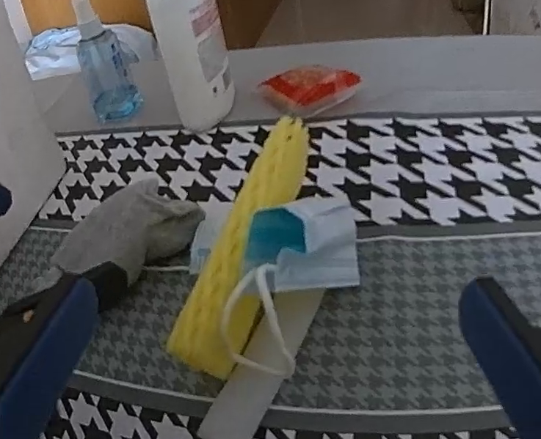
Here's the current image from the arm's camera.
3D distance between pixel (104, 396) and pixel (499, 111) (millimetres): 344
camera-to-pixel (227, 399) distance (millimetres): 190
depth of pixel (29, 115) (millimetres): 306
pixel (379, 144) rearward offset from pixel (104, 396) (millimetres): 113
